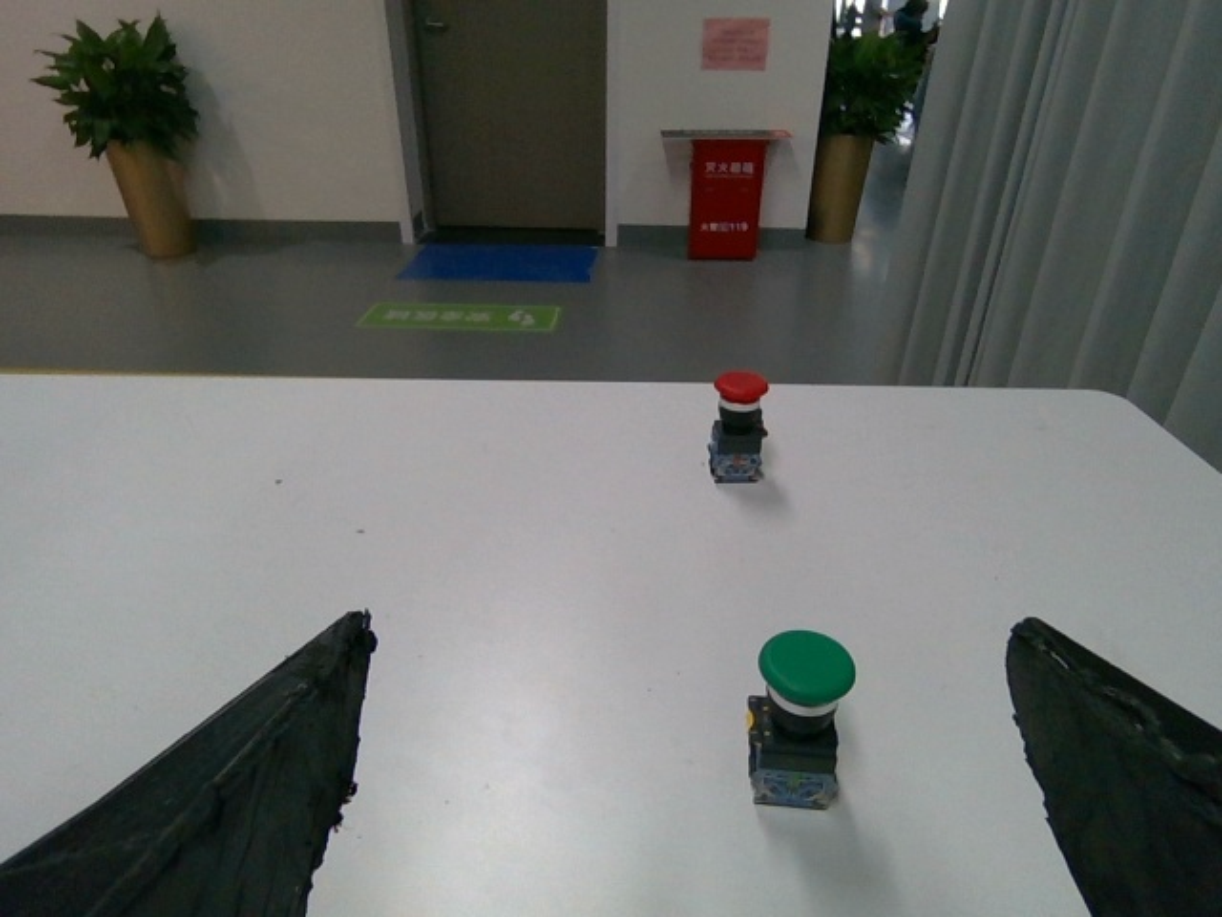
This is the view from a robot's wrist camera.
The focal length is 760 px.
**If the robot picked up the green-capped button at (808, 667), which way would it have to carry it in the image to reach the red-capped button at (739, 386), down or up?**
up

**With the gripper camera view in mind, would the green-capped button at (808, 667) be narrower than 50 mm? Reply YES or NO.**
YES

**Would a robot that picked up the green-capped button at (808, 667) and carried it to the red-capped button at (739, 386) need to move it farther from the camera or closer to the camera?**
farther

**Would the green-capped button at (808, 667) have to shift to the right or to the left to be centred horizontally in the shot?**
left

